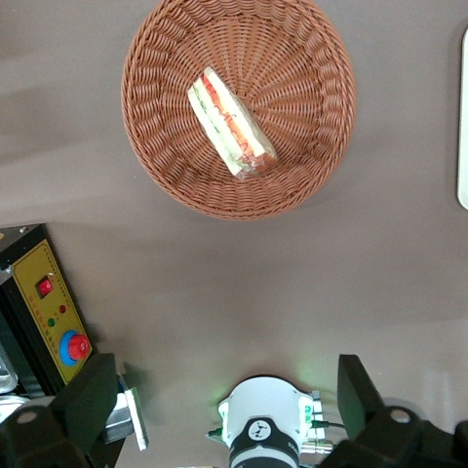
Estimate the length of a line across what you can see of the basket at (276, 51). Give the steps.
Actual size ≈ 29.0 cm
Opposite edges: (123, 110), (354, 110)
Size in pixels = 354 − 123 = 231 px
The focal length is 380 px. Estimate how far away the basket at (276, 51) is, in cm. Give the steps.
Distance from the camera = focal length × actual size / size in pixels = 380 × 29.0 / 231 = 47.7 cm
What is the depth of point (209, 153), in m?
0.538
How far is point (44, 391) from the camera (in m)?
0.595
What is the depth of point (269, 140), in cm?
52.2
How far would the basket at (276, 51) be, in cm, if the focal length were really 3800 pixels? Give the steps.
Distance from the camera = focal length × actual size / size in pixels = 3800 × 29.0 / 231 = 477.1 cm
